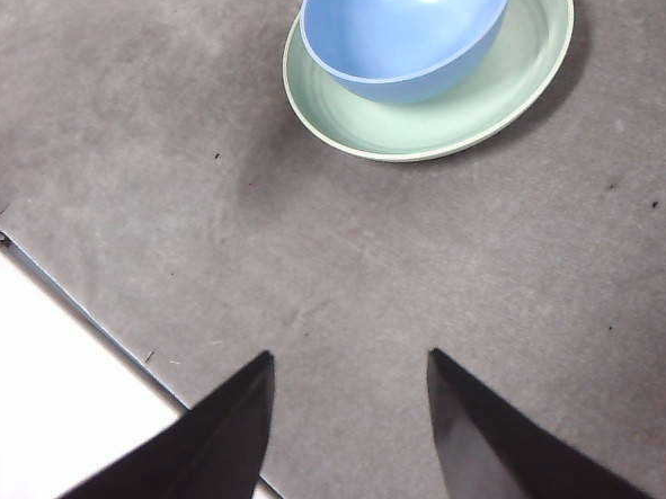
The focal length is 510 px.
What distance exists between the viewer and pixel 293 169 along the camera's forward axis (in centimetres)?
37.3

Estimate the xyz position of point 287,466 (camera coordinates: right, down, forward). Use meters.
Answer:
(-0.026, 0.126, 0.297)

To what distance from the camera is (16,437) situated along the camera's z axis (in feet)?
1.20

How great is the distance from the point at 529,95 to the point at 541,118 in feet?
0.07

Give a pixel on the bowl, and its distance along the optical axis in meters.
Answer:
(401, 33), 0.372 meters

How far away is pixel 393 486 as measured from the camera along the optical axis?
27.5 centimetres

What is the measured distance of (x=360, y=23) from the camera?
373 millimetres

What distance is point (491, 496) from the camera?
0.08 m

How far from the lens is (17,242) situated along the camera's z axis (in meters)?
0.44

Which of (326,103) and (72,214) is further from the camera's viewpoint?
(72,214)

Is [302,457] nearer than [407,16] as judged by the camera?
Yes

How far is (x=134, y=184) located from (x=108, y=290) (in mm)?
89

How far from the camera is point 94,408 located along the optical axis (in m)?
0.35

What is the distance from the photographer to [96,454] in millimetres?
340

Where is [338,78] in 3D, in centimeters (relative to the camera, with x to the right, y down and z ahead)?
(0.4, -10.7, 31.5)

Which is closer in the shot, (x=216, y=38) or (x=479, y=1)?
(x=479, y=1)

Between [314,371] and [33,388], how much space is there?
21.6cm

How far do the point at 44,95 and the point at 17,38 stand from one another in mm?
110
